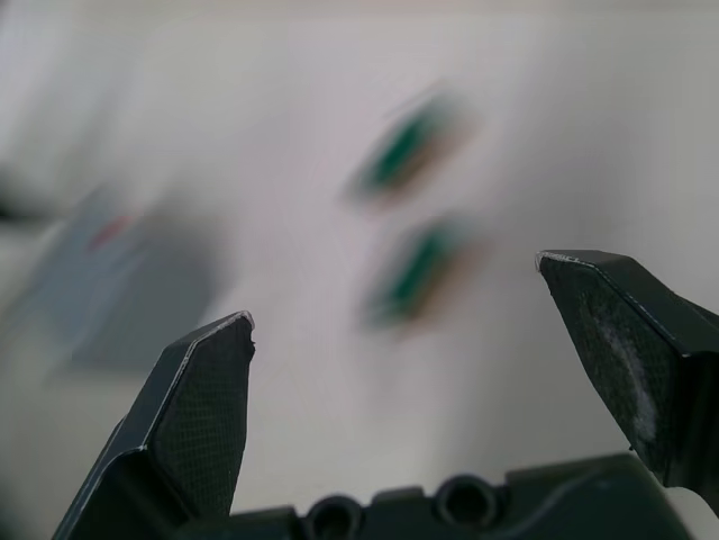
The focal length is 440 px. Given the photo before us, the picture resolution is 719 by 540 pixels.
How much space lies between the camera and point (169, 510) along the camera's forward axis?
64 millimetres

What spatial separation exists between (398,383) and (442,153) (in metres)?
0.10

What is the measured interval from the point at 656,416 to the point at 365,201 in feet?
0.50

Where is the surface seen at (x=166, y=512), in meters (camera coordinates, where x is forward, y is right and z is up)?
(0.063, -0.028, -0.036)

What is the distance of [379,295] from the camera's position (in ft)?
0.60

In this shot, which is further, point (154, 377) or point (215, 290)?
point (215, 290)

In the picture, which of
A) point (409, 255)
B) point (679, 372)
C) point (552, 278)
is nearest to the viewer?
point (679, 372)

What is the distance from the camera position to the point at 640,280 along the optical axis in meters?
0.07

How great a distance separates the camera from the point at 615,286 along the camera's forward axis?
0.238ft

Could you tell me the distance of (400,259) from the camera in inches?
7.23

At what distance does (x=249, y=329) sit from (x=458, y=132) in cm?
13.2

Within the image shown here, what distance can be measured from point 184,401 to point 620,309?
2.83 inches

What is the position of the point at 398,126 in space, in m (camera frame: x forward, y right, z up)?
(0.207, 0.018, 0.065)

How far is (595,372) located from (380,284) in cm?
10.8

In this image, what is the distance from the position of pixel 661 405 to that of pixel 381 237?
13.6cm

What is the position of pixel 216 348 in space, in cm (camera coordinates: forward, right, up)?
(8.5, -2.8, -1.6)

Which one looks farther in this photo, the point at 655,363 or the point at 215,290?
the point at 215,290

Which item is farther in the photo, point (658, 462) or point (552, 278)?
point (552, 278)

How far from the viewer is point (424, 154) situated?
0.20 meters

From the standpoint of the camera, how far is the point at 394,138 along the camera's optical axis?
0.20 metres

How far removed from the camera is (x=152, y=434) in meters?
0.06

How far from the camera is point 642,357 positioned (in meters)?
0.07

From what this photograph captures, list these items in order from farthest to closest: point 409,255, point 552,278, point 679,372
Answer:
point 409,255 → point 552,278 → point 679,372
